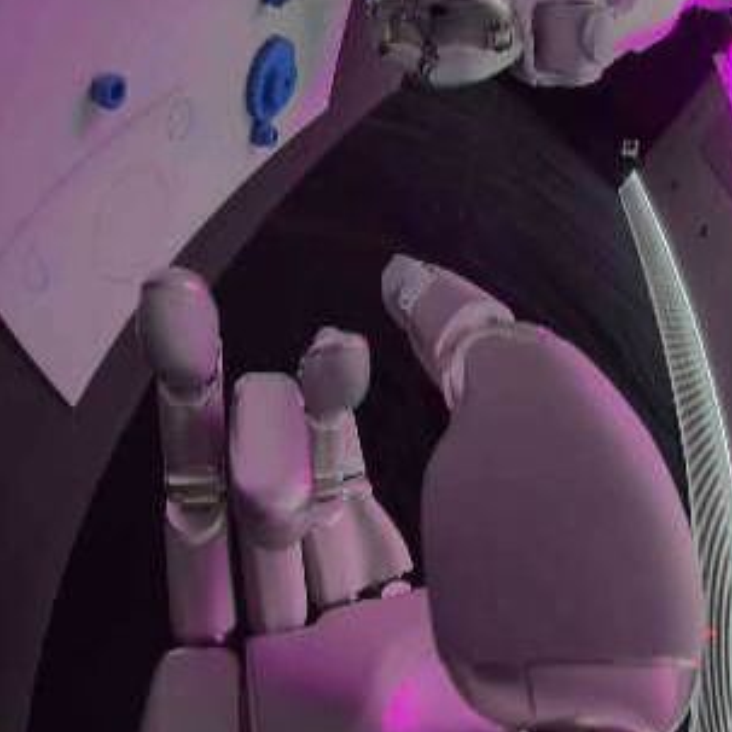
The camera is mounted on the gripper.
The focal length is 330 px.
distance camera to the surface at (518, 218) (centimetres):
133.2
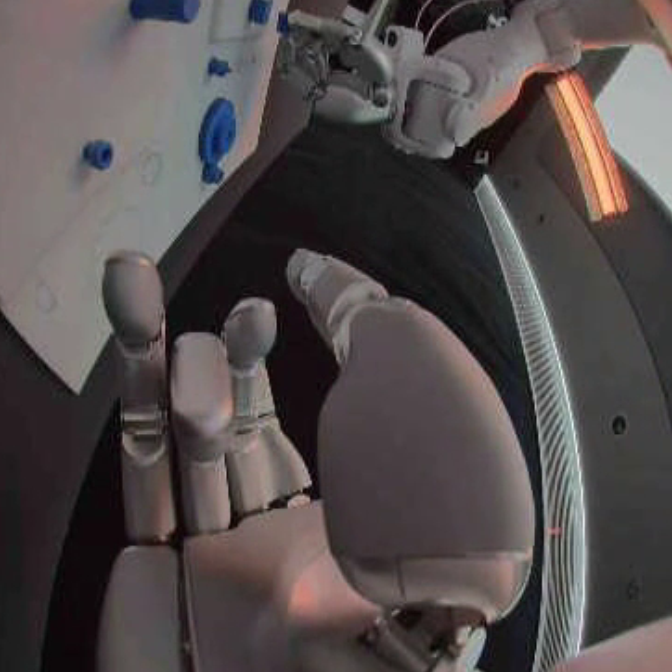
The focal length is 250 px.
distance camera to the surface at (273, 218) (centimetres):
104.7
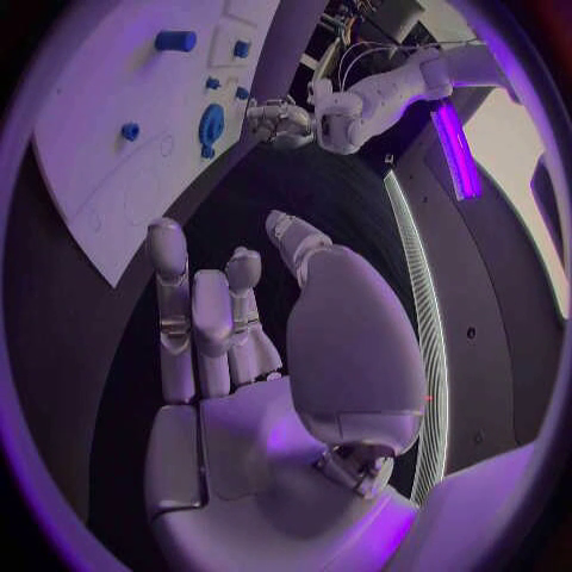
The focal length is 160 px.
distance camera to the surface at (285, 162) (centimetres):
127.6
